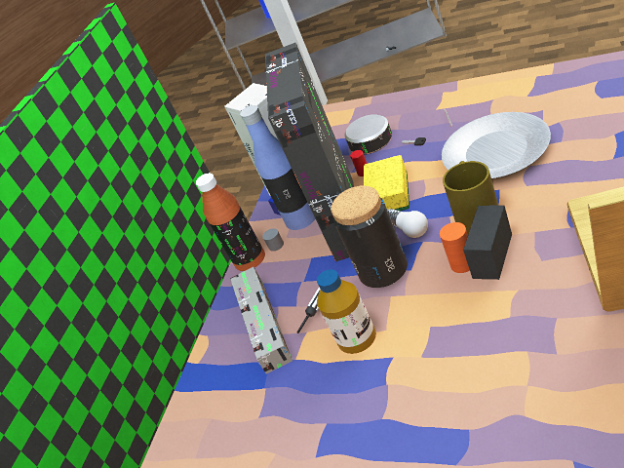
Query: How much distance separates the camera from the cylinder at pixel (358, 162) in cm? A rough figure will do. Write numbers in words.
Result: One hundred thirty-three centimetres.
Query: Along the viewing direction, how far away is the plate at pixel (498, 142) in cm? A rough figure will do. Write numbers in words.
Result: One hundred twenty-eight centimetres.
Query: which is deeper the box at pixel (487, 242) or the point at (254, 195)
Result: The point at (254, 195).
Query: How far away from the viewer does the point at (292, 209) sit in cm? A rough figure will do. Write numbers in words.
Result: One hundred twenty-seven centimetres.
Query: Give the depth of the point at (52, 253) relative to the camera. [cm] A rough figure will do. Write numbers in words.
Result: One hundred thirty-three centimetres.
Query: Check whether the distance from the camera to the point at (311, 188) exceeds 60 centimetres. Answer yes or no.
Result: Yes.
